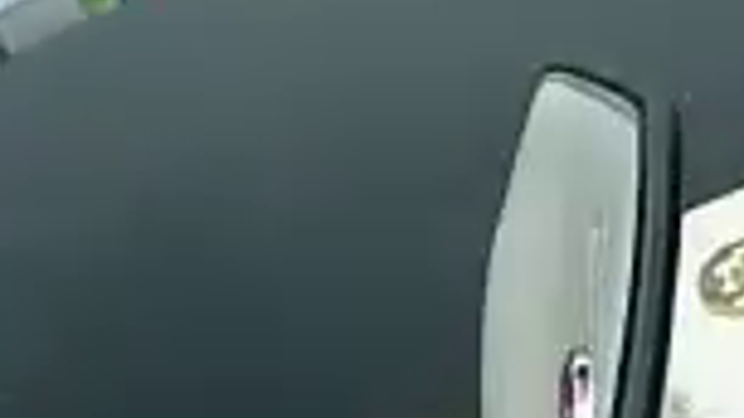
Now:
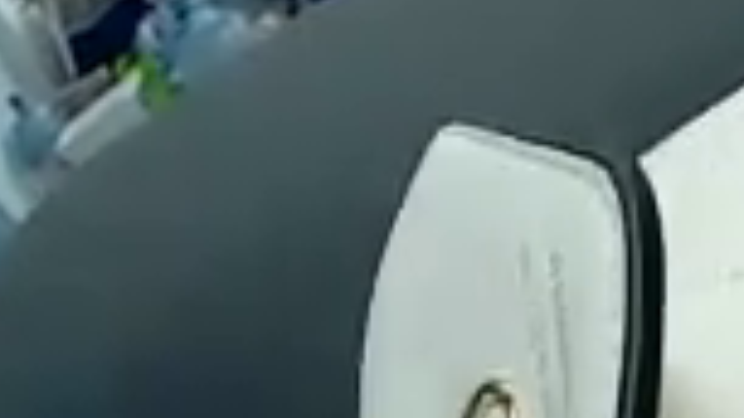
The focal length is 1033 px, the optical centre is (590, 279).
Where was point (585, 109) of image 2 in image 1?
[663, 93]
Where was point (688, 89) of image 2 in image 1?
out of view
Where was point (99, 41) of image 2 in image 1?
out of view
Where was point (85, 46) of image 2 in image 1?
out of view
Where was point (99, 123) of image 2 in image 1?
out of view
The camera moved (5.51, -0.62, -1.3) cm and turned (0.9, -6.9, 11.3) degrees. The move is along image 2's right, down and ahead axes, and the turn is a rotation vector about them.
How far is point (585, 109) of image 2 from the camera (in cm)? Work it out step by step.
Match in image 1: (663, 93)
Lens distortion: small
Without the rotation = (663, 93) rotated by (-0.9, 6.9, -11.3) degrees = (751, 84)
Parallax in x = 751 - 585 = 166 px
Pixels from centre = 751 - 590 = 161 px
Depth = (focal length * move right - pixels from centre * move ahead) / parallax = (1033 * 5.51 - 161 * (-1.3)) / 166 = (5691.83 - (-209.3)) / 166 = 5901.13 / 166 = 35.5 cm
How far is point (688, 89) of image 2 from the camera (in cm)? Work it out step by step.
Match in image 1: out of view, so can't triangulate
Estimated depth: about 32.8 cm
